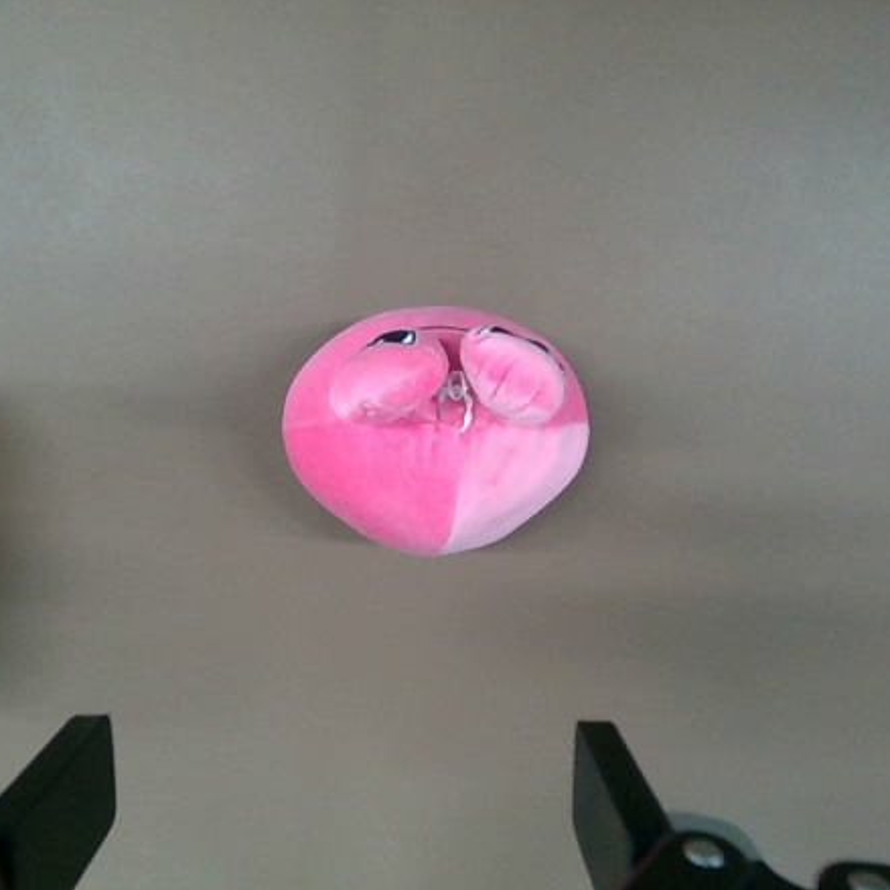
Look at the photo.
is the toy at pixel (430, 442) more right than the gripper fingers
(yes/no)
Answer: yes
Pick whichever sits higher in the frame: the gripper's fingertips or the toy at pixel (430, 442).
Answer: In the frame, the toy at pixel (430, 442) appears higher than the gripper's fingertips.
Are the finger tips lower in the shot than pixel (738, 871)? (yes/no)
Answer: No.
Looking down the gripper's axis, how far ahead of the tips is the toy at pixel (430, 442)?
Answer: The fingertips would draw even with the toy at pixel (430, 442) after a forward move of 0.240 m.
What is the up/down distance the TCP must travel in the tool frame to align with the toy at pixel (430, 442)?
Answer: For the arm to point straight at the toy at pixel (430, 442), its up/down shift in the gripper's own frame is 0.038 m up.
